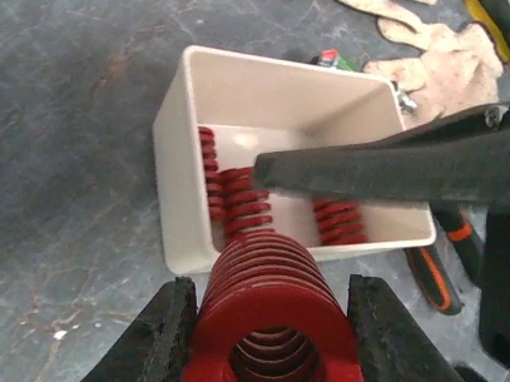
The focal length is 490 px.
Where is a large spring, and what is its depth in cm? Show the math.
Location: (273, 381)
Endpoints: (192, 341), (356, 341)
Size in the image = 356 − 192 = 164 px
Real size ≈ 2.8 cm
Distance from the camera = focal length × real size ÷ size in the image = 490 × 2.8 ÷ 164 = 8.4 cm
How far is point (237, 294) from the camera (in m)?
0.08
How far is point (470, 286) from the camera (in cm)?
39.8
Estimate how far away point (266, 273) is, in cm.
8.8
